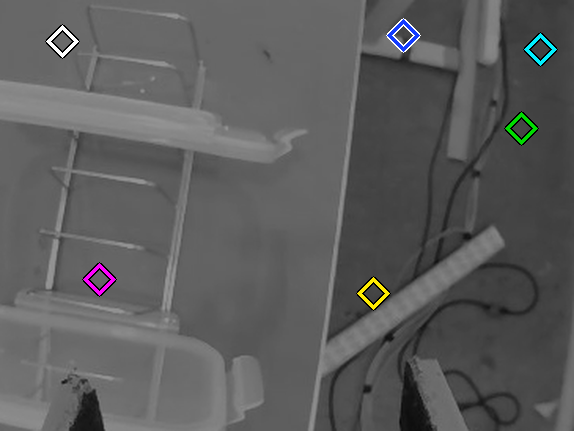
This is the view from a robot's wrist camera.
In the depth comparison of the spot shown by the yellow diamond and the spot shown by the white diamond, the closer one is the spot shown by the white diamond.
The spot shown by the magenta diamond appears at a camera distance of 0.41 m.
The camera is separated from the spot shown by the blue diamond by 1.41 m.
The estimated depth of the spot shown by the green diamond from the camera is 1.43 m.
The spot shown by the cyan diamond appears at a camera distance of 1.48 m.
